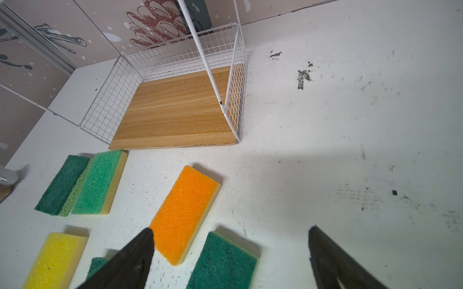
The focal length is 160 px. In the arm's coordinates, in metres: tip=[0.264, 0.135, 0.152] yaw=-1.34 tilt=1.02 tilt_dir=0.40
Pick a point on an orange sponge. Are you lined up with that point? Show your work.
Orange sponge: at (180, 215)
Going straight down, the gripper lands at: (259, 240)
Gap right in the picture ≈ -0.111 m
Gap up in the picture ≈ 0.031 m
Picture right, in the arm's axes = (cos(yaw), sin(yaw)) = (cos(-1.34), sin(-1.34)) = (0.229, -0.973)
Picture up, in the arm's axes = (-sin(yaw), cos(yaw)) = (0.973, 0.229)
Move = gap right · picture right + gap up · picture up = -0.111 · (0.229, -0.973) + 0.031 · (0.973, 0.229) = (0.005, 0.115) m
New position = tip + move = (0.264, 0.135) + (0.005, 0.115) = (0.269, 0.250) m
Distance to move = √(0.005² + 0.115²) = 0.115 m
Lined up (within 0.02 m)? 0.115 ≥ 0.02, so no
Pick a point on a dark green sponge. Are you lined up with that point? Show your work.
Dark green sponge: at (98, 261)
Going straight down, the gripper lands at: (259, 240)
Gap right in the picture ≈ -0.241 m
Gap up in the picture ≈ -0.024 m
Picture right, in the arm's axes = (cos(yaw), sin(yaw)) = (cos(-1.34), sin(-1.34)) = (0.229, -0.973)
Picture up, in the arm's axes = (-sin(yaw), cos(yaw)) = (0.973, 0.229)
Move = gap right · picture right + gap up · picture up = -0.241 · (0.229, -0.973) + (-0.024) · (0.973, 0.229) = (-0.079, 0.229) m
New position = tip + move = (0.264, 0.135) + (-0.079, 0.229) = (0.185, 0.364) m
Distance to move = √((-0.079)² + 0.229²) = 0.242 m
Lined up (within 0.02 m)? 0.242 ≥ 0.02, so no
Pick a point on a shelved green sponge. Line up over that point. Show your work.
Shelved green sponge: at (94, 202)
Going straight down, the gripper lands at: (259, 240)
Gap right in the picture ≈ -0.293 m
Gap up in the picture ≈ 0.061 m
Picture right, in the arm's axes = (cos(yaw), sin(yaw)) = (cos(-1.34), sin(-1.34)) = (0.229, -0.973)
Picture up, in the arm's axes = (-sin(yaw), cos(yaw)) = (0.973, 0.229)
Move = gap right · picture right + gap up · picture up = -0.293 · (0.229, -0.973) + 0.061 · (0.973, 0.229) = (-0.008, 0.299) m
New position = tip + move = (0.264, 0.135) + (-0.008, 0.299) = (0.256, 0.434) m
Distance to move = √((-0.008)² + 0.299²) = 0.299 m
Lined up before the move (within 0.02 m)? 0.299 ≥ 0.02, so no
